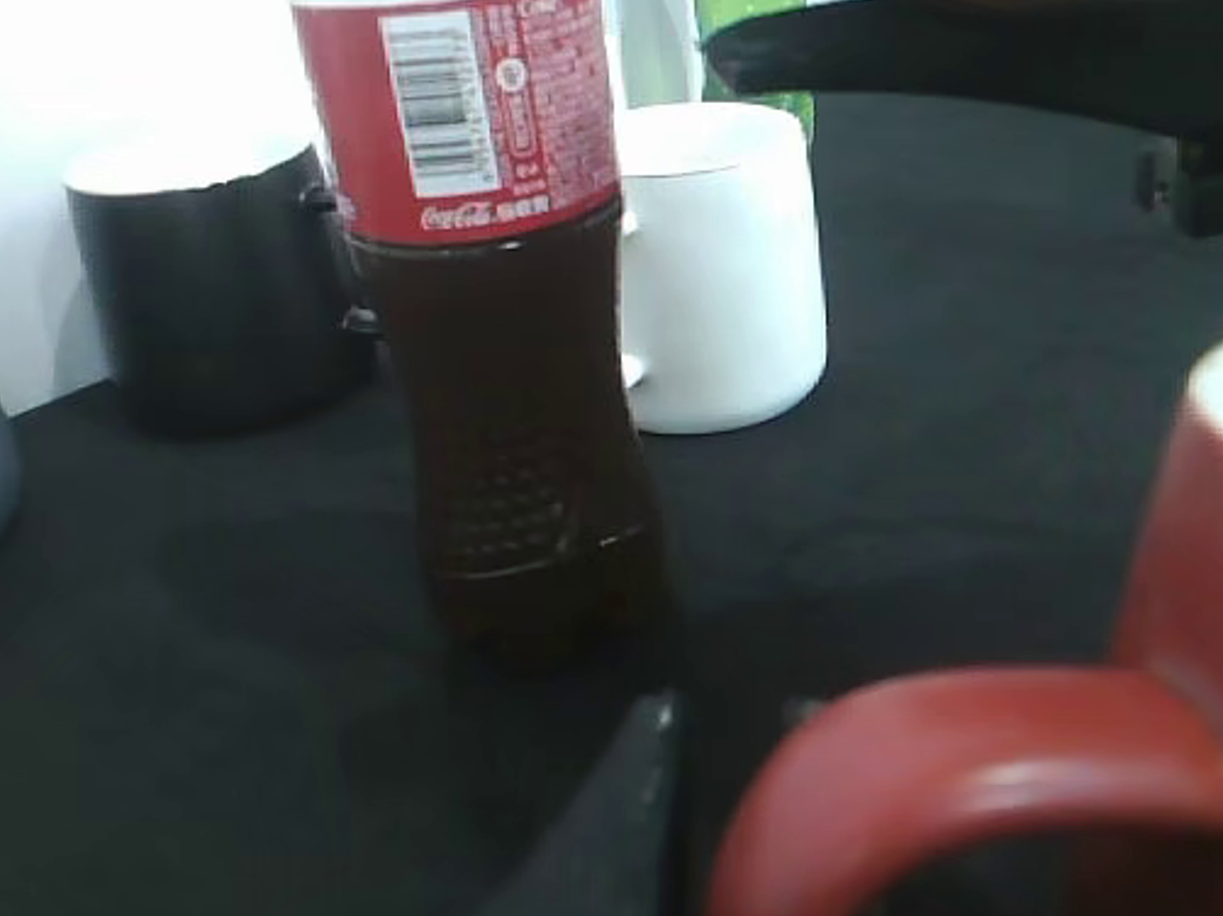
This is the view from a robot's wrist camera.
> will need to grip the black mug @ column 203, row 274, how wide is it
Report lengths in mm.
Around 77 millimetres across.
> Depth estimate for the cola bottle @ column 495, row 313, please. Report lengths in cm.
It's 23.9 centimetres away.
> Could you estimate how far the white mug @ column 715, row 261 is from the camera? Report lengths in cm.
Roughly 35.1 centimetres.
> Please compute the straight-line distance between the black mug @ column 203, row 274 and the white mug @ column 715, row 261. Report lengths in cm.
I'd say 16.5 centimetres.
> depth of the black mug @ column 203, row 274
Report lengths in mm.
Somewhere near 383 millimetres.
